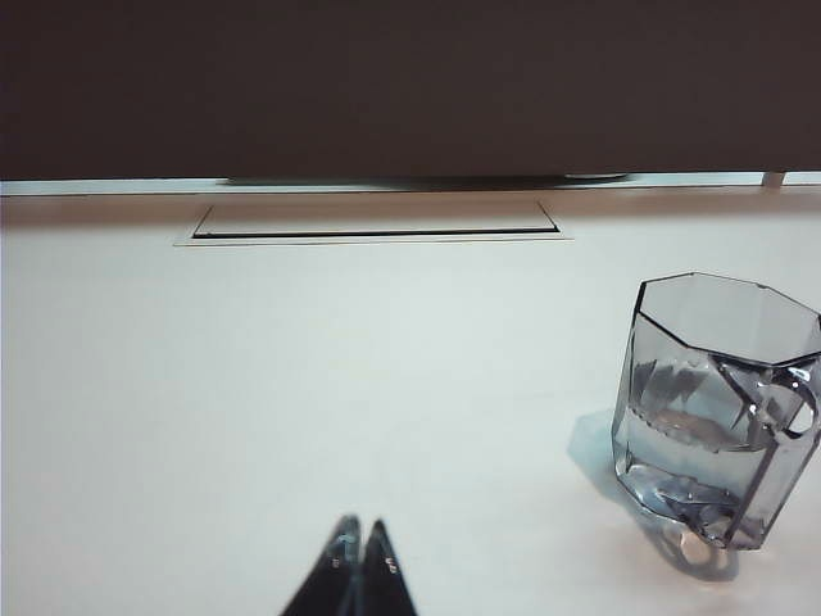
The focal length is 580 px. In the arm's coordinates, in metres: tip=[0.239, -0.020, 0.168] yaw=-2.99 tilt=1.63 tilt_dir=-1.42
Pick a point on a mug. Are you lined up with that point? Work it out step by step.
Mug: pixel (717, 408)
Spot straight below the gripper: below the image
Gap right in the image ≈ 0.125 m
Gap up in the image ≈ 0.125 m
Image right, in the arm's axes = (cos(yaw), sin(yaw)) = (cos(-2.99), sin(-2.99)) = (-0.989, -0.151)
Image up, in the arm's axes = (-sin(yaw), cos(yaw)) = (0.151, -0.989)
Move = gap right × image right + gap up × image up = 0.125 × (-0.989, -0.151) + 0.125 × (0.151, -0.989) = (-0.105, -0.142) m
New position = tip + move = (0.239, -0.020) + (-0.105, -0.142) = (0.134, -0.162) m
Distance to move = √((-0.105)² + (-0.142)²) = 0.177 m
Lined up (within 0.02 m)? 0.177 ≥ 0.02, so no
